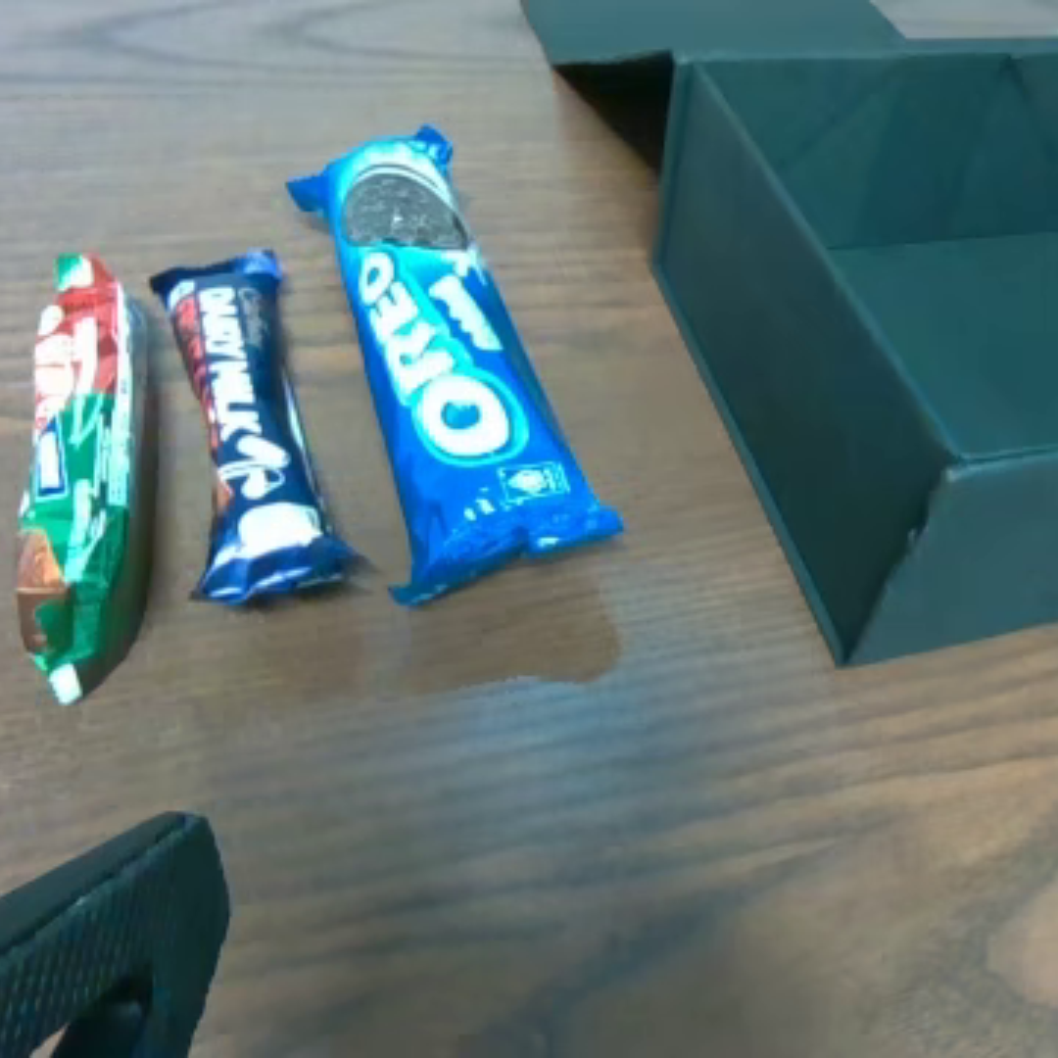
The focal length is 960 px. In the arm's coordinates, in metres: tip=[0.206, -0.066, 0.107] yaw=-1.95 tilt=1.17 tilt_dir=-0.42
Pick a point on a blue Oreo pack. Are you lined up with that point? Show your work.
Blue Oreo pack: pixel (501, 501)
Spot straight below the gripper: below the picture
Error right in the picture: about -0.029 m
Error up in the picture: about 0.123 m
Picture right, in the arm's axes = (cos(yaw), sin(yaw)) = (cos(-1.95), sin(-1.95)) = (-0.370, -0.929)
Picture up, in the arm's axes = (-sin(yaw), cos(yaw)) = (0.929, -0.370)
Move = error right * picture right + error up * picture up = -0.029 * (-0.370, -0.929) + 0.123 * (0.929, -0.370) = (0.125, -0.019) m
Goal = tip + move = (0.206, -0.066) + (0.125, -0.019) = (0.331, -0.085) m
Length of the move = sqrt(0.125^2 + (-0.019)^2) = 0.126 m
Lined up (within 0.02 m)? 0.126 >= 0.02, so no
